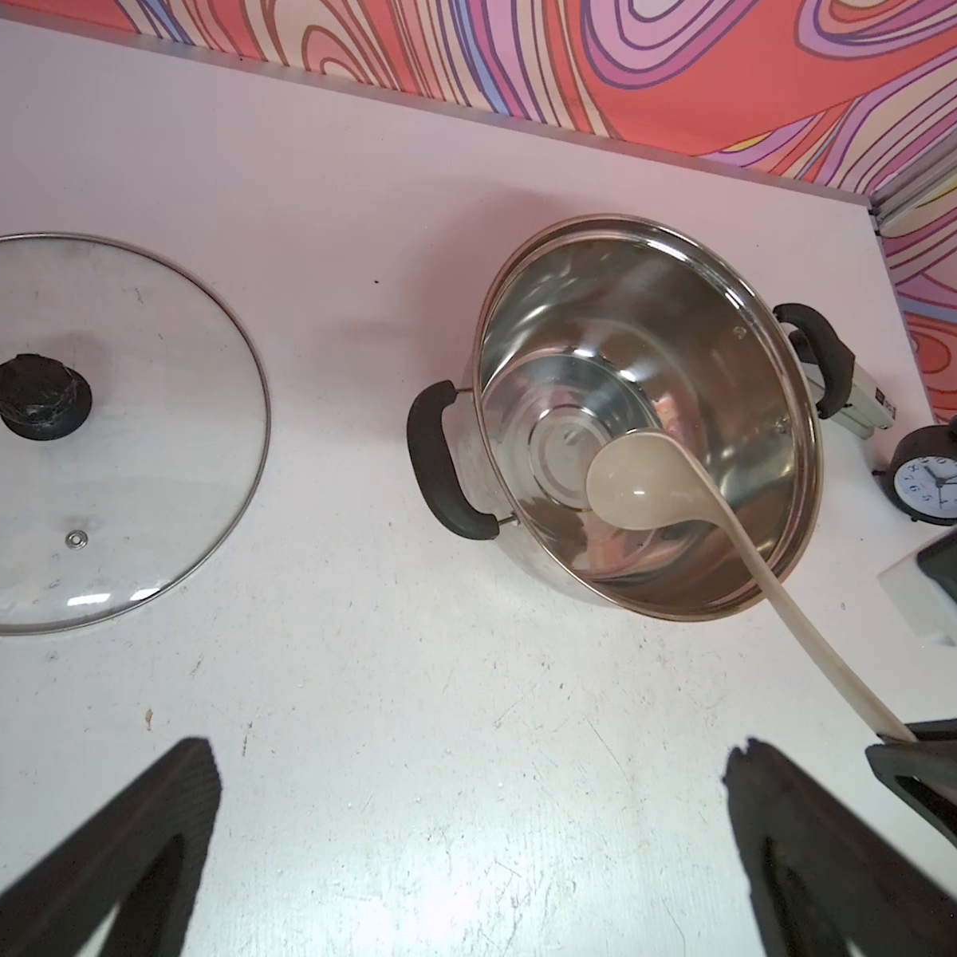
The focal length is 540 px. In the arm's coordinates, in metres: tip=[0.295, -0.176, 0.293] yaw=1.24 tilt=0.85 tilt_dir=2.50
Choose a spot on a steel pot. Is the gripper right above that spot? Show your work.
Steel pot: at (701, 332)
Where the gripper would land: (336, 694)
Offset right in the picture ≈ 0.249 m
Offset up in the picture ≈ 0.244 m
Picture right, in the arm's axes = (cos(yaw), sin(yaw)) = (cos(1.24), sin(1.24)) = (0.325, 0.946)
Picture up, in the arm's axes = (-sin(yaw), cos(yaw)) = (-0.946, 0.325)
Move = offset right · picture right + offset up · picture up = 0.249 · (0.325, 0.946) + 0.244 · (-0.946, 0.325) = (-0.150, 0.315) m
Goal = tip + move = (0.295, -0.176) + (-0.150, 0.315) = (0.145, 0.139) m
Distance to move = √((-0.150)² + 0.315²) = 0.349 m
Lined up (within 0.02 m)? 0.349 ≥ 0.02, so no
